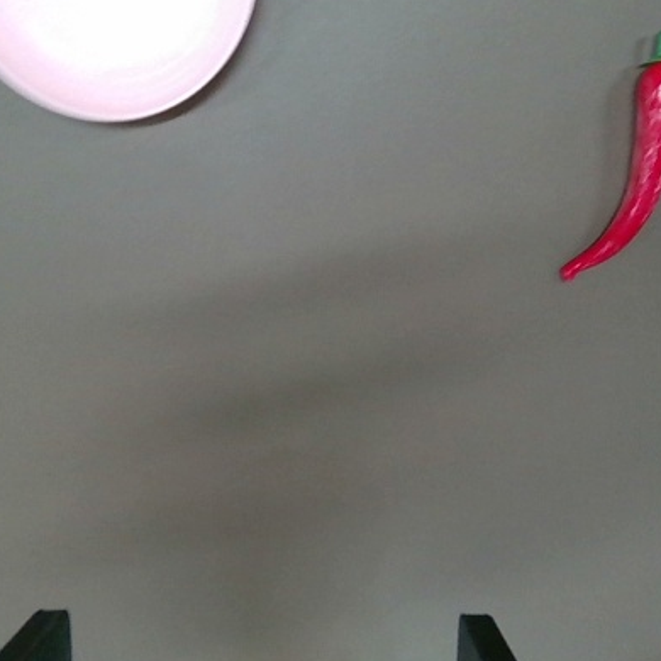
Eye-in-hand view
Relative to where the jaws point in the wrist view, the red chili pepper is 19.3 cm up.
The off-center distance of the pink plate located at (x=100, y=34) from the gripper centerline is 12.7 cm left.
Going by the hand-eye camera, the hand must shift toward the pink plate up.
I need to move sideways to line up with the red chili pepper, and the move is 25.1 cm right.
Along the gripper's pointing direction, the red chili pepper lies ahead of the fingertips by 31.3 cm.
